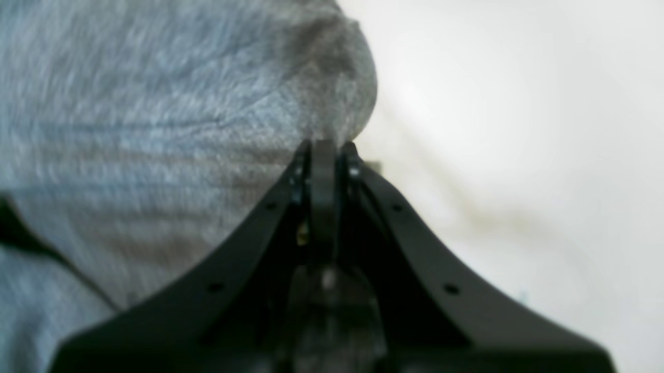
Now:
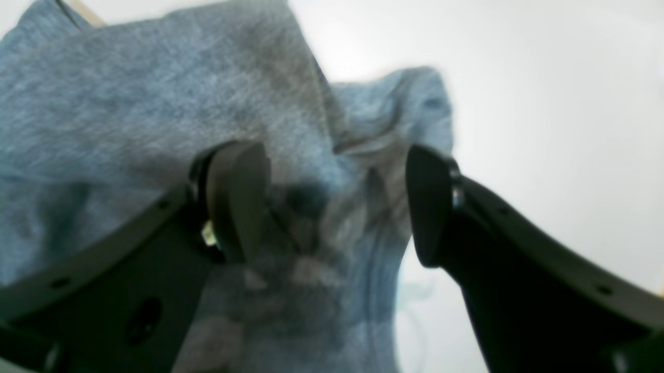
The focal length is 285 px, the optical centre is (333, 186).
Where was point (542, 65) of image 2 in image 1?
[505, 111]
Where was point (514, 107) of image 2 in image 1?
[474, 177]
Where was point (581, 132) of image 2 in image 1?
[589, 188]
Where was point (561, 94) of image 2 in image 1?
[543, 143]
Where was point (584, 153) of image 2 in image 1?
[599, 213]
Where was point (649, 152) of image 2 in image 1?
out of view
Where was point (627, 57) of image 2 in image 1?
[644, 65]
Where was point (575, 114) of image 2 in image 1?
[573, 166]
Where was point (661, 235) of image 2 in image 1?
out of view
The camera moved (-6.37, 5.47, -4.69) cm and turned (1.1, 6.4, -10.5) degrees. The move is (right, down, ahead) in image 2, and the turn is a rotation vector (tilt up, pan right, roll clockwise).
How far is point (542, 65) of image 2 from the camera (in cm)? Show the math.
In image 1: (505, 111)
Lens distortion: small
Corrected for the turn = (505, 111) rotated by (-1.1, -6.4, 10.5) degrees = (473, 149)
Parallax in y = 149 - 65 = 84 px
Pixels from centre = 149 - 186 = -37 px
Depth = (focal length · move down - pixels from centre · move ahead) / parallax = (285 · 5.47 - (-37) · (-4.69)) / 84 = (1558.95 - 173.53) / 84 = 1385.42 / 84 = 16.5 cm
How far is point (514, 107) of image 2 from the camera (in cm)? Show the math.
In image 1: (474, 177)
Lens distortion: small
Corrected for the turn = (474, 177) rotated by (-1.1, -6.4, 10.5) degrees = (435, 205)
Parallax in y = 205 - 107 = 98 px
Pixels from centre = 205 - 186 = 19 px
Depth = (focal length · move down - pixels from centre · move ahead) / parallax = (285 · 5.47 - 19 · (-4.69)) / 98 = (1558.95 - (-89.11)) / 98 = 1648.06 / 98 = 16.8 cm
